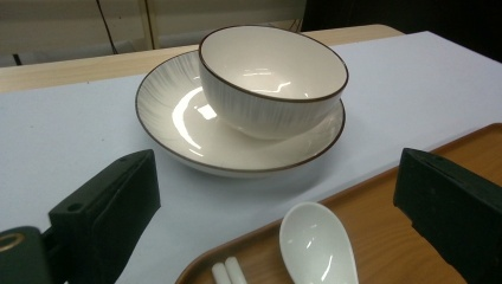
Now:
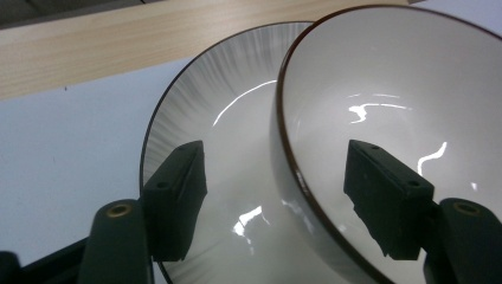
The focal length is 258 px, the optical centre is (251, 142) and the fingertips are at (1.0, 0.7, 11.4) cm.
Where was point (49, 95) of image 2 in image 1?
[78, 85]
